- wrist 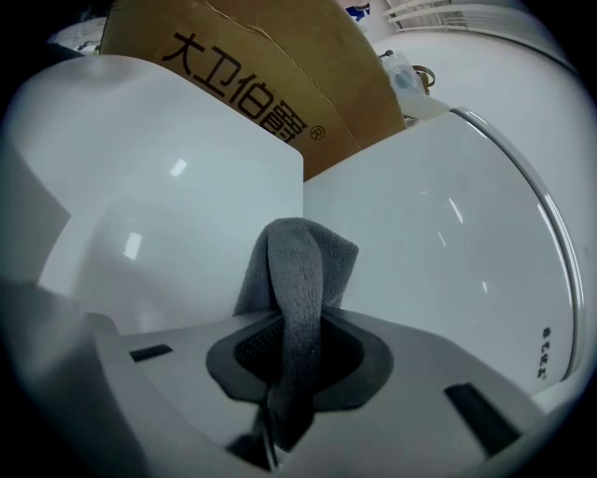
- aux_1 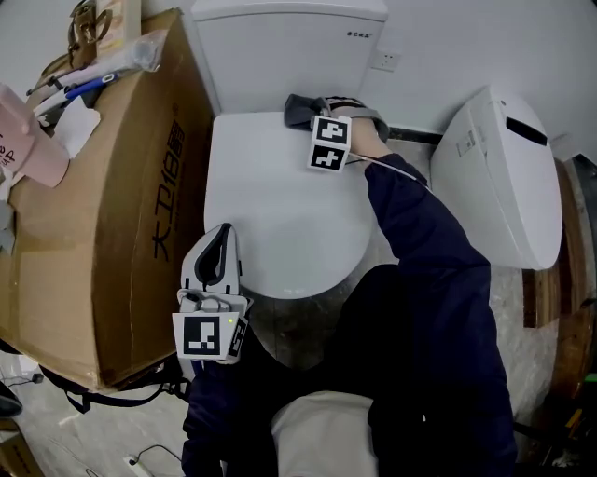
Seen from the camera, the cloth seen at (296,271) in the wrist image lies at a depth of 91 mm.
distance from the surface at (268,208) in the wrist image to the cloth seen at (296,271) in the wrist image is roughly 98 mm
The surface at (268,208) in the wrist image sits 162 mm from the camera.
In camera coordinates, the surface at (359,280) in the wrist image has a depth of 163 mm.
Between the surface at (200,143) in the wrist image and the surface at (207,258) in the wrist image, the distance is 124 mm.
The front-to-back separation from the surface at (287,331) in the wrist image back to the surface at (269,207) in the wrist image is 82 mm.
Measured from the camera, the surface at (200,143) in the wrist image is 118 mm away.
